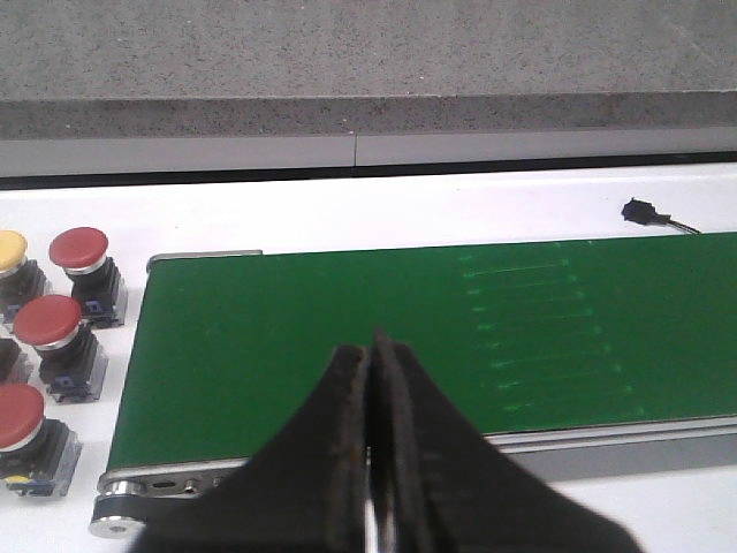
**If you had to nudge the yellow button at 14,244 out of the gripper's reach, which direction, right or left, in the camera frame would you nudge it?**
left

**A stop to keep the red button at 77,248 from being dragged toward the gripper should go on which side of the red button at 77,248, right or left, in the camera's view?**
right

